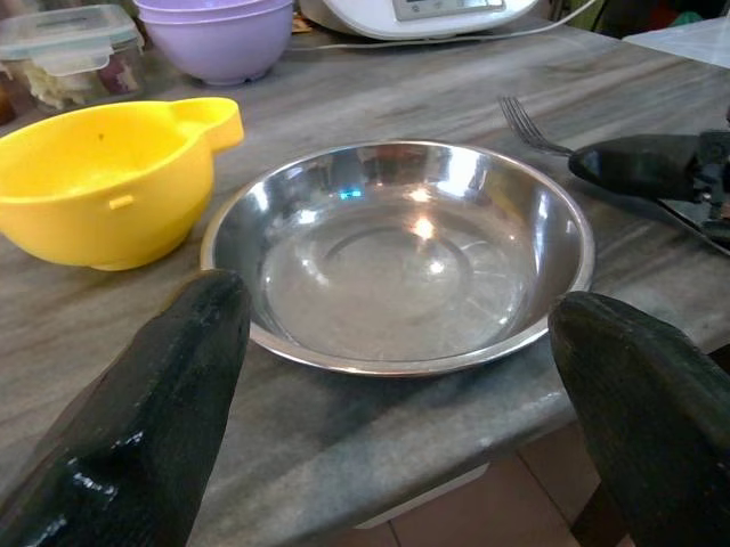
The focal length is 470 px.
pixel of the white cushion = not in view
